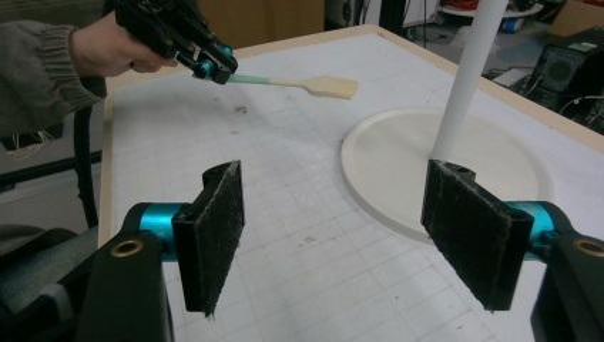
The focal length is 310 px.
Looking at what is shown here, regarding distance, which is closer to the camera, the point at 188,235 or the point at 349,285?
the point at 188,235

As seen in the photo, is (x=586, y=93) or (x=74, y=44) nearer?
(x=74, y=44)

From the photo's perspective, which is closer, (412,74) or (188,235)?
(188,235)

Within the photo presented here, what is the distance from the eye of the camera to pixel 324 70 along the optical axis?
0.522m

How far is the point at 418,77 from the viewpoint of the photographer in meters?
0.489

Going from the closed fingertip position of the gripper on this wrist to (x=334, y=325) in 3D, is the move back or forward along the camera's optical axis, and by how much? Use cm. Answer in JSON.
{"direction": "forward", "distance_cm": 10.4}

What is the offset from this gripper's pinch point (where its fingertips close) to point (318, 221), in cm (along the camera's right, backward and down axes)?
(0.6, -17.2, 4.0)

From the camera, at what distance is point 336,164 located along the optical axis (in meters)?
0.343

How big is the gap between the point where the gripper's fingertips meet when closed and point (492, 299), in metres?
0.059

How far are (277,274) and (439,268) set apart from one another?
0.130 meters

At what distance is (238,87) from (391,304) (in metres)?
0.383

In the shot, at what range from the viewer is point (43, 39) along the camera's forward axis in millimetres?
342

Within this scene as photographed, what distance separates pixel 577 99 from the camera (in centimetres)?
131.5

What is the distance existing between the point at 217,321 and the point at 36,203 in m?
1.403

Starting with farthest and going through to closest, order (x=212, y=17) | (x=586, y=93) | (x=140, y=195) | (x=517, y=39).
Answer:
1. (x=517, y=39)
2. (x=212, y=17)
3. (x=586, y=93)
4. (x=140, y=195)

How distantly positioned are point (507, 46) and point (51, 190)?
2.863 metres

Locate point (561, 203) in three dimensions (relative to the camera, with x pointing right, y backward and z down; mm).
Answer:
(246, -290, 31)

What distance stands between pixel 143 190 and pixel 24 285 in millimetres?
171

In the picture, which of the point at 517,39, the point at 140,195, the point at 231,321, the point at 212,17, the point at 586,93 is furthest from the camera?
the point at 517,39

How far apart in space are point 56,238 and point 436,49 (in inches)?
95.61

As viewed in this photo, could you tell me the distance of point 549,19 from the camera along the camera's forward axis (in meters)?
2.505

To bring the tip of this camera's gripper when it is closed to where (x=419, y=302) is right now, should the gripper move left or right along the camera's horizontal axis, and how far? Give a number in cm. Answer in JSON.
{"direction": "right", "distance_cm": 7.7}

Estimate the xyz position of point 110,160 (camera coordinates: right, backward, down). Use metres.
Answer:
(-0.227, -0.364, -0.012)

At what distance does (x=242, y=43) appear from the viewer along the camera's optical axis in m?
1.844

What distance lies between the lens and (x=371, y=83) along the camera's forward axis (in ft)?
1.578

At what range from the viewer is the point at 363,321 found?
218mm

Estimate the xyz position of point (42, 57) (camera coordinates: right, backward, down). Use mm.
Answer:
(-288, -340, -125)
